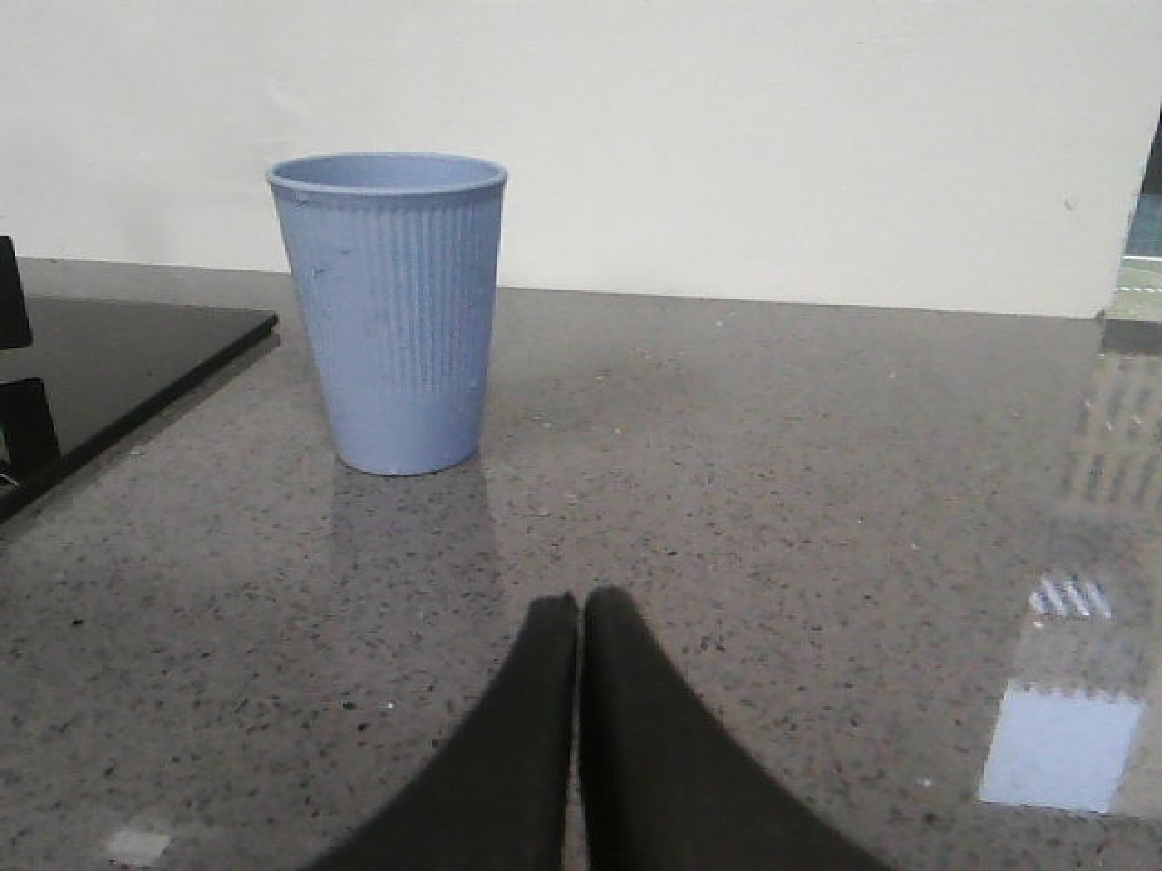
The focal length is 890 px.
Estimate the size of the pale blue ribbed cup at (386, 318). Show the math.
Physical size ≈ 12.2 cm
Edges: (386, 153), (386, 474)
Apparent size = 474 − 153 = 321 px
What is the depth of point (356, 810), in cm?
19.4
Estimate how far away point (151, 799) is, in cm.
19.5
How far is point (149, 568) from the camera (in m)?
0.274
